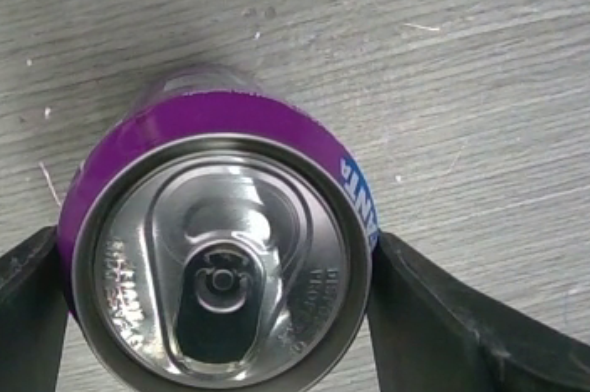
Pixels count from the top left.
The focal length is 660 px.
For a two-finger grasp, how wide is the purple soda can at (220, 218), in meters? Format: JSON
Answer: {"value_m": 0.061}
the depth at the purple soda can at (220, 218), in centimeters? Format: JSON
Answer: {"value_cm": 12.0}
